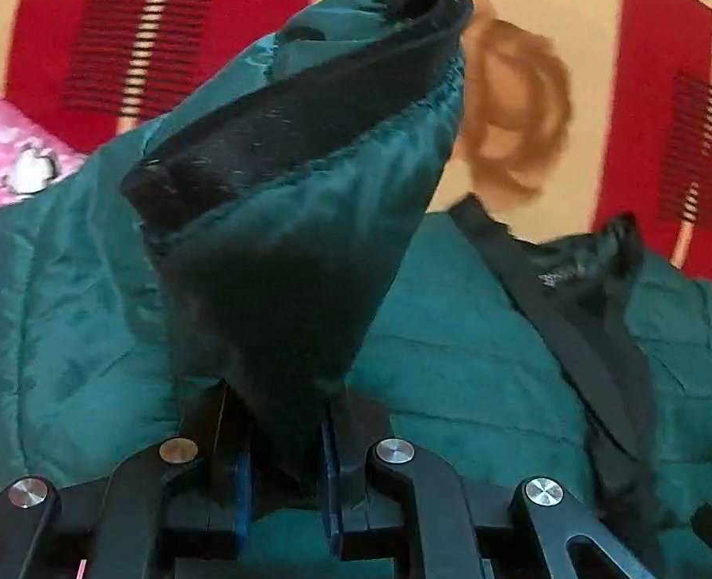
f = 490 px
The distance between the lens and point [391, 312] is 27.6 centimetres.
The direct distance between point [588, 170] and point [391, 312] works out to 23.4 centimetres.
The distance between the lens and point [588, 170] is 37.7 centimetres.
